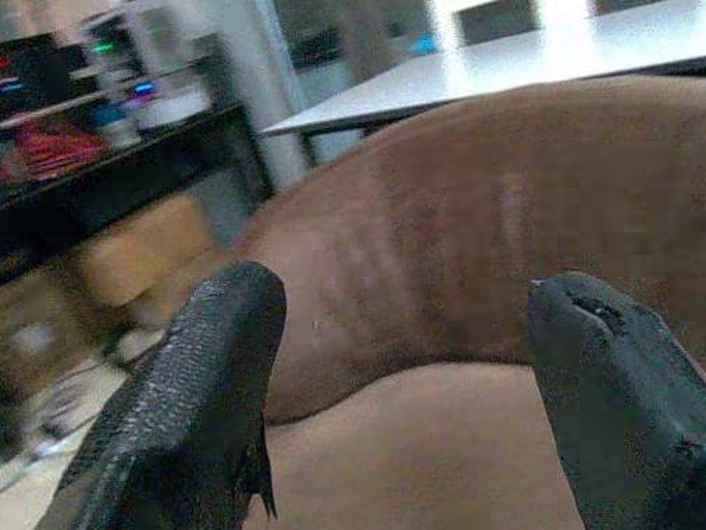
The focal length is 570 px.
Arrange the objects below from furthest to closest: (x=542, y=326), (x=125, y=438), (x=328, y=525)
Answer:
(x=328, y=525) > (x=542, y=326) > (x=125, y=438)

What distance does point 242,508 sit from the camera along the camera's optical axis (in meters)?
0.073

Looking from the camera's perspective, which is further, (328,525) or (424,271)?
(424,271)

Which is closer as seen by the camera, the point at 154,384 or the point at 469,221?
the point at 154,384

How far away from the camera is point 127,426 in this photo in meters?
0.060

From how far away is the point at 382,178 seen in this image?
2.831ft

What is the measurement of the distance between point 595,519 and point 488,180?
2.436 ft

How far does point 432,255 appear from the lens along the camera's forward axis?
0.830 m

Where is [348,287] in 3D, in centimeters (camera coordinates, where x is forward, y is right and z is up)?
(85.6, -0.7, -3.3)

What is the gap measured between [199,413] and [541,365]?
0.054 meters

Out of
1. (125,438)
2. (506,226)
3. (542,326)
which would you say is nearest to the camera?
(125,438)

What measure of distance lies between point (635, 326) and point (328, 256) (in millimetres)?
785

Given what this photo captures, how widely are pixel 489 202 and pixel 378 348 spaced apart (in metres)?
0.281

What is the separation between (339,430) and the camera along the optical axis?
79.5 centimetres

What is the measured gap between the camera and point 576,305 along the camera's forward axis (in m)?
0.082

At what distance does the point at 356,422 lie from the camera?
2.629 feet

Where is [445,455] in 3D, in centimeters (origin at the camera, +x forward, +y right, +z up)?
(67.8, 11.1, -22.7)

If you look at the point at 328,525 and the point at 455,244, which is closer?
the point at 328,525

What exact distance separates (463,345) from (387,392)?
0.443ft

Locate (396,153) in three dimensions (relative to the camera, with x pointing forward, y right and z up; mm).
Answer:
(865, 67, 171)

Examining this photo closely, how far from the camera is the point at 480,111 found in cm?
82.2

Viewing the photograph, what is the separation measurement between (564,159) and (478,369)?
0.325m

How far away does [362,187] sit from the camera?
86.8 cm
